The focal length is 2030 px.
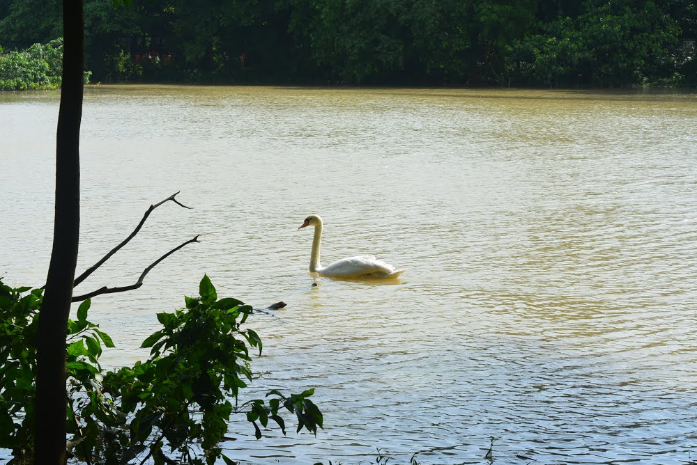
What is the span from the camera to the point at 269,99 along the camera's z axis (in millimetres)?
55467

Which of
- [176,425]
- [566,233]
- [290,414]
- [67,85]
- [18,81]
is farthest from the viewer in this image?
[18,81]

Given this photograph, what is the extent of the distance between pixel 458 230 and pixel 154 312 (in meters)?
5.94

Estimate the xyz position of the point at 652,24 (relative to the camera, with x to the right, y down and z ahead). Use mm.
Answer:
(9844, -6754, 65810)

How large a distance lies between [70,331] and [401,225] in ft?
38.4

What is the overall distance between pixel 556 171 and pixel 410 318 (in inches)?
532

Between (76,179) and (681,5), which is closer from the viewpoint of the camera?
(76,179)

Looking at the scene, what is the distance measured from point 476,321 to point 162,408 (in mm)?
5479

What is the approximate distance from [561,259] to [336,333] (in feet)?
14.0

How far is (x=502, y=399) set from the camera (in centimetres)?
874

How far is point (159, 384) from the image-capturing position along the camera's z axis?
233 inches

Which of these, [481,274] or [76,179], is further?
[481,274]

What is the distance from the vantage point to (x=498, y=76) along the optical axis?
231 feet

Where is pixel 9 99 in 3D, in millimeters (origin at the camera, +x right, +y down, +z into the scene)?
(-9210, -3607, 55249)

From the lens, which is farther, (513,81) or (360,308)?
(513,81)

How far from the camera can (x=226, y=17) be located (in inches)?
3076

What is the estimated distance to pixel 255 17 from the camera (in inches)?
3073

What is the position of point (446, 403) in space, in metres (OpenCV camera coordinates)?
(0.42, 0.73, 8.64)

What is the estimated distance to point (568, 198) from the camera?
20750 millimetres

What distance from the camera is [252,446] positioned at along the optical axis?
7.59 m

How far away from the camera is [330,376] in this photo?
9352 mm

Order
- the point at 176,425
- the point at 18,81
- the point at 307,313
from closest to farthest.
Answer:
the point at 176,425 < the point at 307,313 < the point at 18,81

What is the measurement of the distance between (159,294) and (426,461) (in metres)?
5.53
